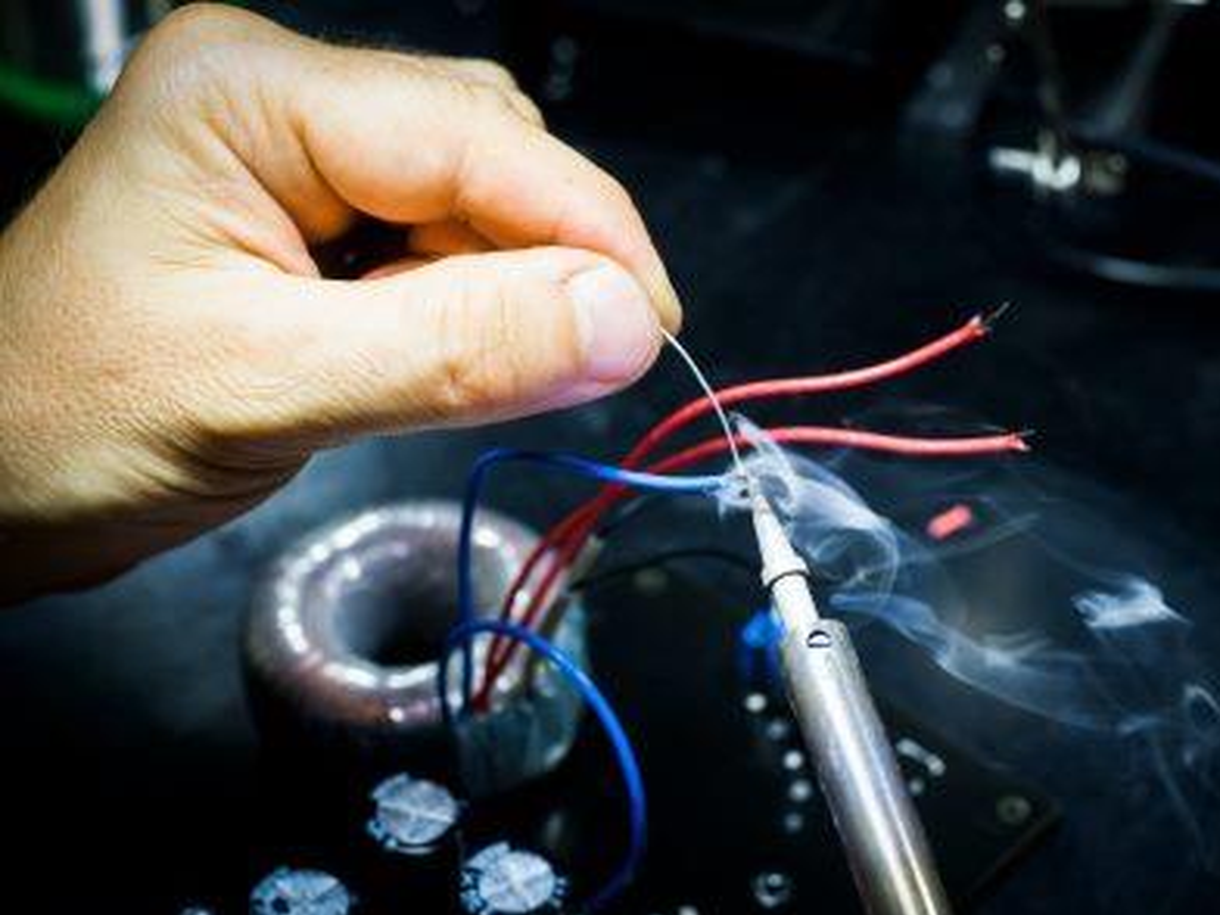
narrower than 3.5cm, the electronic component near (412,813)?
A. No
B. Yes
B.
